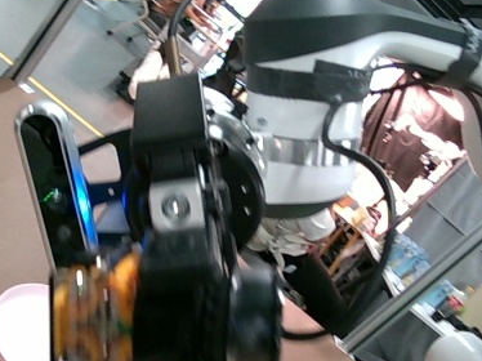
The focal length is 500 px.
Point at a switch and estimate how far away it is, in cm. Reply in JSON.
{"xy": [94, 308], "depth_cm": 21.8}
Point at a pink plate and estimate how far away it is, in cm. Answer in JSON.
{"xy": [23, 335], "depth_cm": 68.4}
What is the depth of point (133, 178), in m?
0.252
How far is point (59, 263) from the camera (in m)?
0.248
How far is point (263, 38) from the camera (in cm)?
37.8
